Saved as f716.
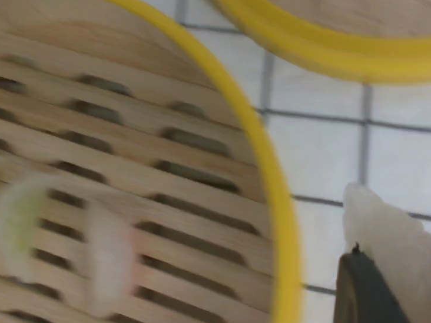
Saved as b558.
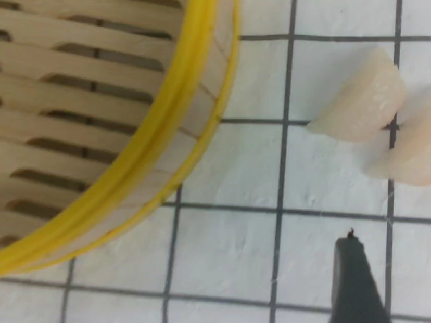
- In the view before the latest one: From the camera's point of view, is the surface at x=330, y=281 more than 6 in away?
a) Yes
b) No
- a) Yes
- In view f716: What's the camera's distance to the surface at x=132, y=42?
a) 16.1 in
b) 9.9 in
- b) 9.9 in
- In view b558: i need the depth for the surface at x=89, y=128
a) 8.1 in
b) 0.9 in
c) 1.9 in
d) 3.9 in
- a) 8.1 in
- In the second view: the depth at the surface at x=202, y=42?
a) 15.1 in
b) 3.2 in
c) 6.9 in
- c) 6.9 in
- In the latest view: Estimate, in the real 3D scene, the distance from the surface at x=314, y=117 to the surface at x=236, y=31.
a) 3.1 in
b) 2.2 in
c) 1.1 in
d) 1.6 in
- b) 2.2 in
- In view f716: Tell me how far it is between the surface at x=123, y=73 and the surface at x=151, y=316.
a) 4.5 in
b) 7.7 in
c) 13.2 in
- a) 4.5 in
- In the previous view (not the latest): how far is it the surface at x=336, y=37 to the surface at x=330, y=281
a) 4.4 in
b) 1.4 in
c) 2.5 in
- a) 4.4 in
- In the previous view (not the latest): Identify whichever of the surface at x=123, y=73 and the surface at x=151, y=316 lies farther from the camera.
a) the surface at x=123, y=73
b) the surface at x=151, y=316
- a) the surface at x=123, y=73
